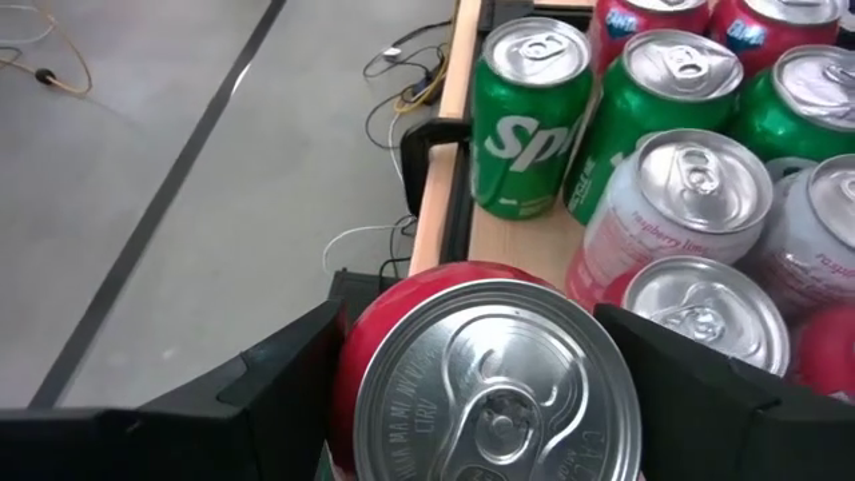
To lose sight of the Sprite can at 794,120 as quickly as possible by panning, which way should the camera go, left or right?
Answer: left
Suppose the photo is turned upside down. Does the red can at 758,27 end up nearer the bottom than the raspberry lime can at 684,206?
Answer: yes
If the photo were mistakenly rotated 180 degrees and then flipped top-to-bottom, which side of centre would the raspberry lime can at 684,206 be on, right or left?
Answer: left
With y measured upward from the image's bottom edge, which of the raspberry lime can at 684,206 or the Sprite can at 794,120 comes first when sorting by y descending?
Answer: the Sprite can
